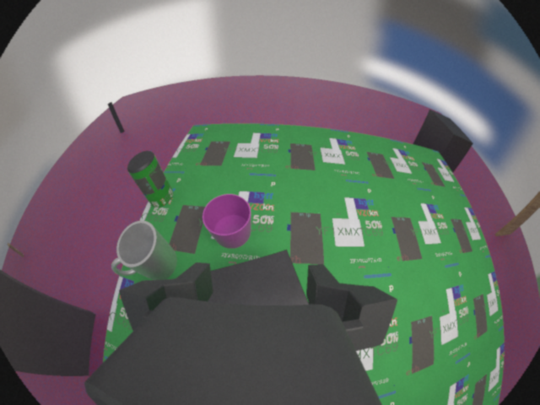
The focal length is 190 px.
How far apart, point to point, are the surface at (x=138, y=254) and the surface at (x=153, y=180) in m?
0.149
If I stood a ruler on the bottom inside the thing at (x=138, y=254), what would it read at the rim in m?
0.084
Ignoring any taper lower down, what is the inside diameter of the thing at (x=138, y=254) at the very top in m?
0.074
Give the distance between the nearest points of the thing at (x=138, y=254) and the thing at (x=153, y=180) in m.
0.093
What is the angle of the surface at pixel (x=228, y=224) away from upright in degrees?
90
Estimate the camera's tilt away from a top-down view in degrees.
37
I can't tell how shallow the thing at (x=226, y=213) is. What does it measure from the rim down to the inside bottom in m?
0.059
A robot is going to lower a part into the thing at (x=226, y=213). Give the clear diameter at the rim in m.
0.078
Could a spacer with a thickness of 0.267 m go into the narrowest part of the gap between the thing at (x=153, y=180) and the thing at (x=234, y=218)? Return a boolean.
False
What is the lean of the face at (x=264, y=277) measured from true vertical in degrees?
90
